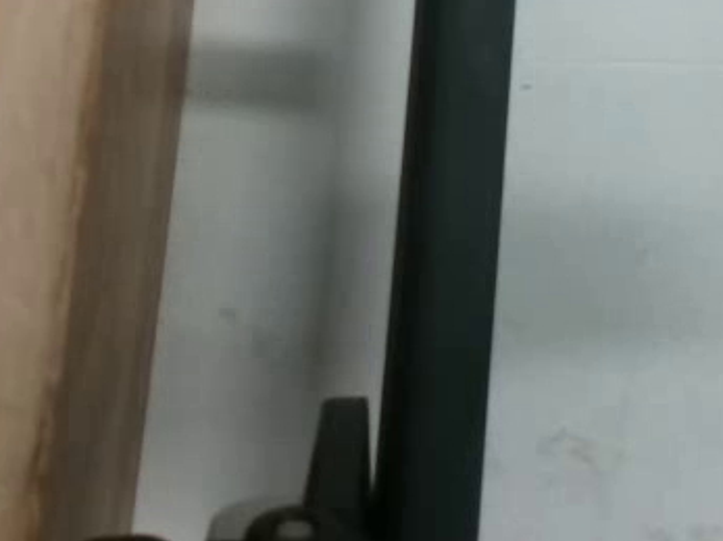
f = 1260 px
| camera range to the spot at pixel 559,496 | 0.269 meters. |
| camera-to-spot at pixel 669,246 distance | 0.278 meters. |
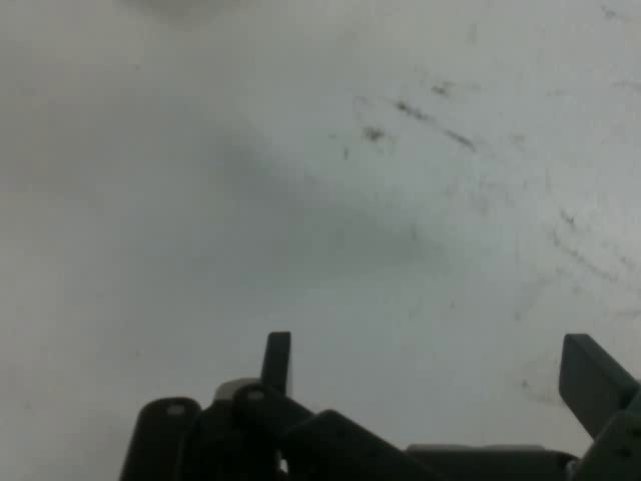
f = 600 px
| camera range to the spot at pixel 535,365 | 0.305 meters. |
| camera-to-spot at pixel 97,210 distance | 0.311 meters. |
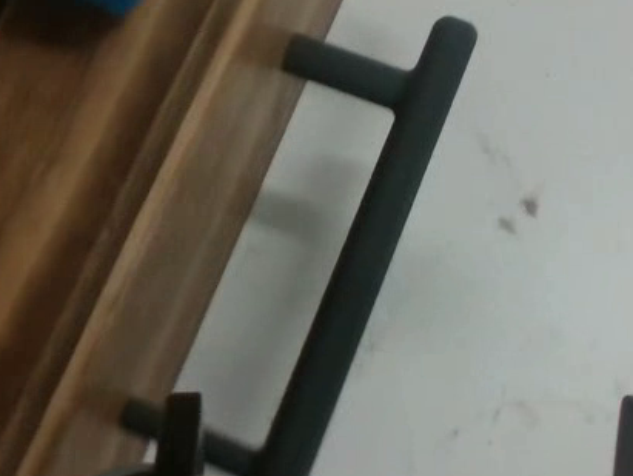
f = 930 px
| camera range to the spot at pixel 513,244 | 0.355 meters. |
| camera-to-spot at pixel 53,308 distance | 0.202 meters. |
